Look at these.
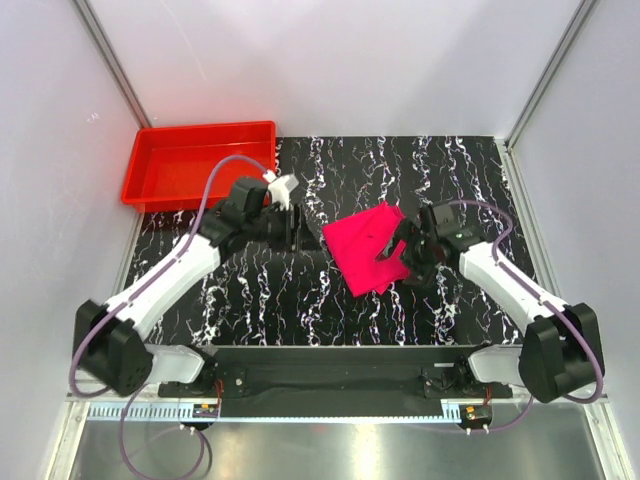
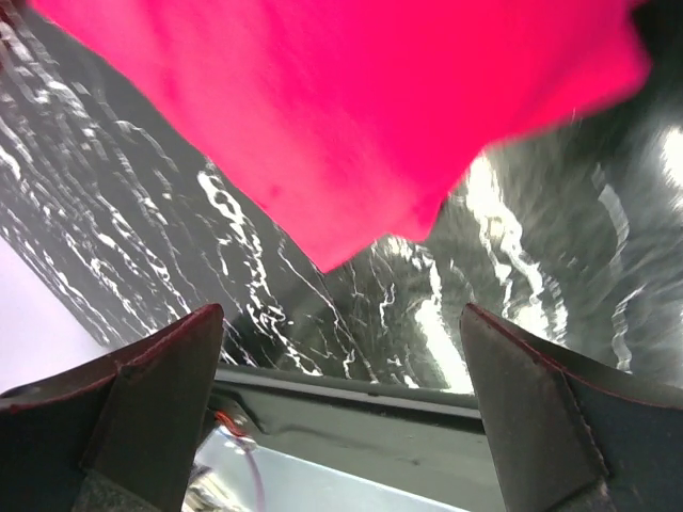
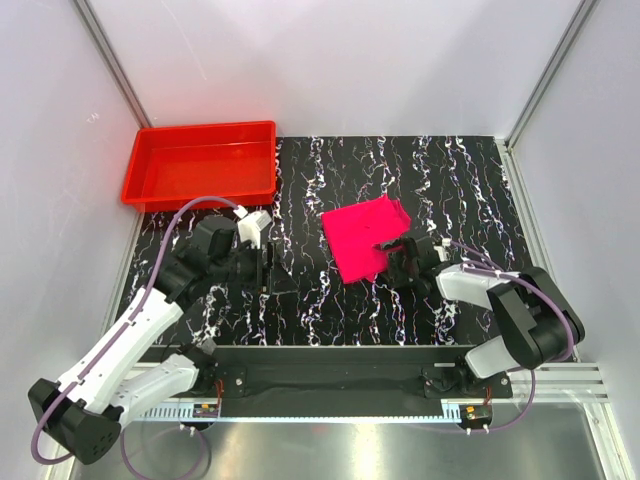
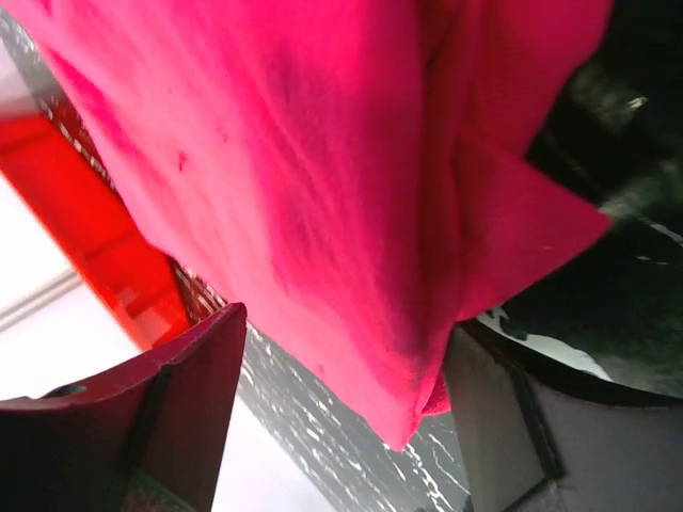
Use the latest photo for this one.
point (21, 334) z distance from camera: 76.0 centimeters
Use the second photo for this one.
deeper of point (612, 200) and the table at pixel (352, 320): the table at pixel (352, 320)
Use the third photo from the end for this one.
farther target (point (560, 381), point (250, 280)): point (250, 280)
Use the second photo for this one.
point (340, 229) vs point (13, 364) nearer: point (340, 229)
